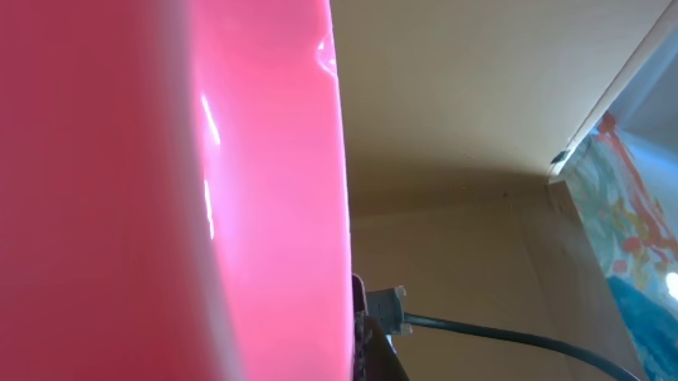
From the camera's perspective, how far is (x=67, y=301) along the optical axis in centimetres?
5.5

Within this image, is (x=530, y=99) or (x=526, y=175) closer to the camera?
(x=530, y=99)

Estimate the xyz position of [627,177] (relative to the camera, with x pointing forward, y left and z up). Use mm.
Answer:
(1805, -1320, 58)

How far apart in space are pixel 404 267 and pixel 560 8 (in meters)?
0.554

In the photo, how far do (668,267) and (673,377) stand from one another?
1.404 ft

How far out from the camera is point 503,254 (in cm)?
85.5

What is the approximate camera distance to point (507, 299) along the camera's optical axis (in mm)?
811

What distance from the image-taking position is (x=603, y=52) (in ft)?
1.884

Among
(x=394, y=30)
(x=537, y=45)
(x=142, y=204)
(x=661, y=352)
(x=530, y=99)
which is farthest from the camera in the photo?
(x=661, y=352)

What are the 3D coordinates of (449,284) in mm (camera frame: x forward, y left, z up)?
(838, -230, -196)

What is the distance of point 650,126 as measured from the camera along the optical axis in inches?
75.47

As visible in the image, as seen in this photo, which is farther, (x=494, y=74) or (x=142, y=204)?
(x=494, y=74)

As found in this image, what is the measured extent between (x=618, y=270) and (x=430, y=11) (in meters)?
1.626

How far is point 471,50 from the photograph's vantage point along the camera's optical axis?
55.2 cm

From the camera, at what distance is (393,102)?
632mm

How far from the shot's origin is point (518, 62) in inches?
22.81

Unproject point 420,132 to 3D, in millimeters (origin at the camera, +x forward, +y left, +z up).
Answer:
(705, -142, 100)

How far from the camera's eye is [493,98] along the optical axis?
64.3 cm

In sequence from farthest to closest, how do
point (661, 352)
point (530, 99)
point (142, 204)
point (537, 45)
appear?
point (661, 352) > point (530, 99) > point (537, 45) > point (142, 204)

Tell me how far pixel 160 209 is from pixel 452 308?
832mm

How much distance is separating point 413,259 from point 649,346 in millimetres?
1259

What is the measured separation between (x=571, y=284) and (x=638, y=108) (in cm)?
166.1

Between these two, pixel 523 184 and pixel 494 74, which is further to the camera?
pixel 523 184
